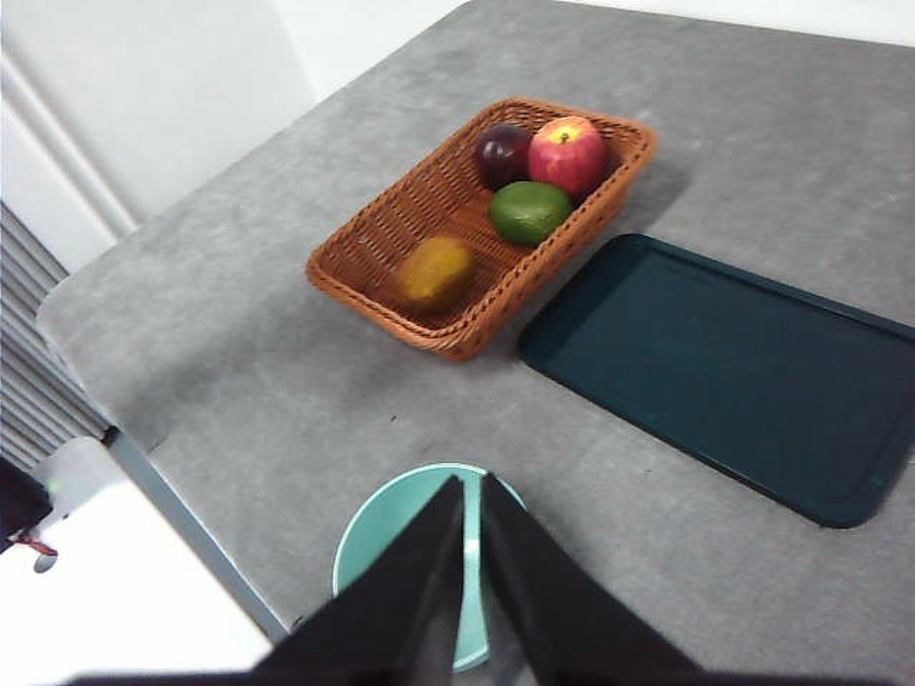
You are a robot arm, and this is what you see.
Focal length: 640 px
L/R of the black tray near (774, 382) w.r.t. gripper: right
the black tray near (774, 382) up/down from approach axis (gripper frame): 0.115 meters down
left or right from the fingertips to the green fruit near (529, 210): right
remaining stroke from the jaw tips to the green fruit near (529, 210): 0.439 meters
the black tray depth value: 0.444 meters
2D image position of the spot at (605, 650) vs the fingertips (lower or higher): lower
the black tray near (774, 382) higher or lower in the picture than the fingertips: higher
